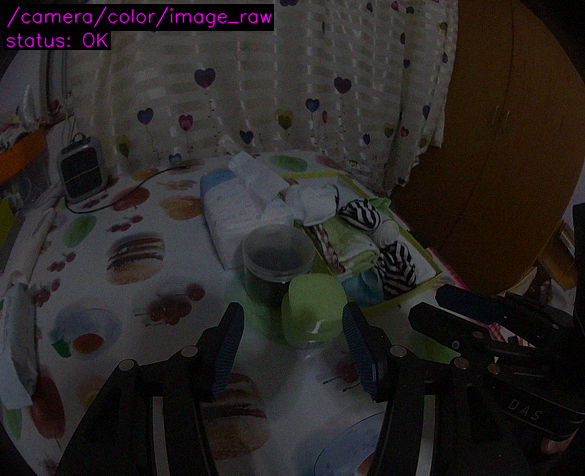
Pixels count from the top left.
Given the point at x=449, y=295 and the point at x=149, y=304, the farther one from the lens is the point at x=149, y=304.
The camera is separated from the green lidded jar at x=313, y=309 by 165 millimeters.
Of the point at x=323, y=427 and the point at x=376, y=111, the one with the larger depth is the point at x=376, y=111.
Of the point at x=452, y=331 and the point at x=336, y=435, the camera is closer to the point at x=452, y=331.
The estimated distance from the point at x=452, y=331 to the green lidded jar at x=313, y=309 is 101 millimeters.
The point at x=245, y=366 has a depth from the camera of 181 millimeters.
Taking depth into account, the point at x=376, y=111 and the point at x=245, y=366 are 916 millimeters apart.
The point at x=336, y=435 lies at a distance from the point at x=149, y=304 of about 227 millimeters.
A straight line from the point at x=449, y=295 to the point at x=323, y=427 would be 148 millimeters long.
